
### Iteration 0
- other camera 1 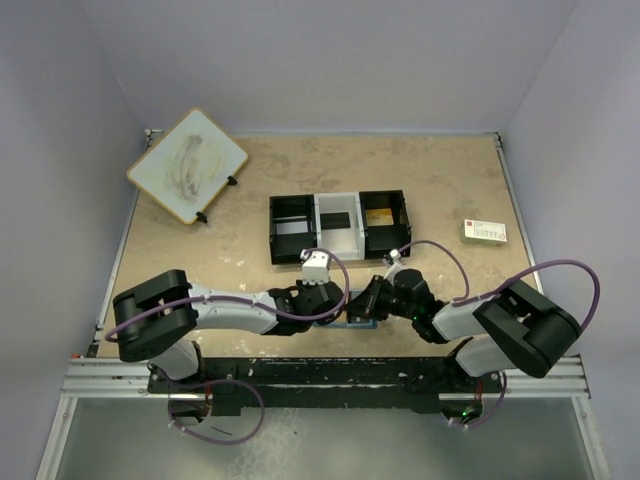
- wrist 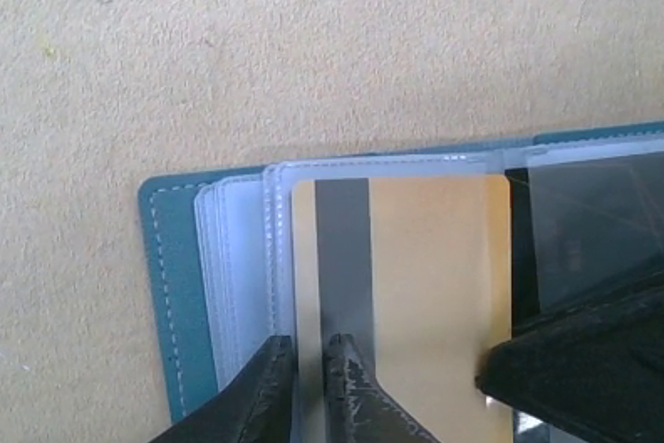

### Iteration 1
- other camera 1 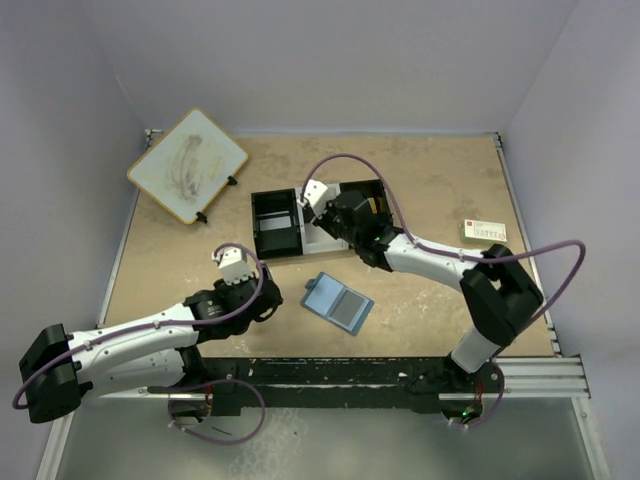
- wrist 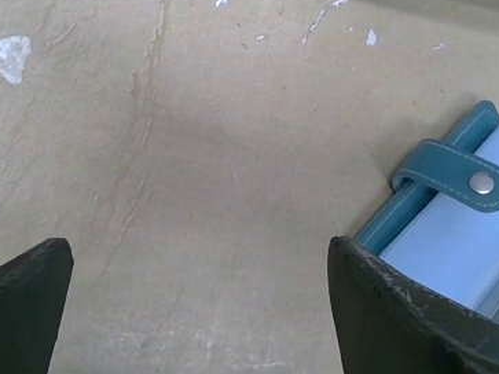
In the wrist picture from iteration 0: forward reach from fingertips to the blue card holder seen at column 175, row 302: 12mm
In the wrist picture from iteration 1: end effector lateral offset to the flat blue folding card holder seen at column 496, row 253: right by 138mm
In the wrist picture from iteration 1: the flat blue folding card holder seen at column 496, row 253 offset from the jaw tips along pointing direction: 56mm
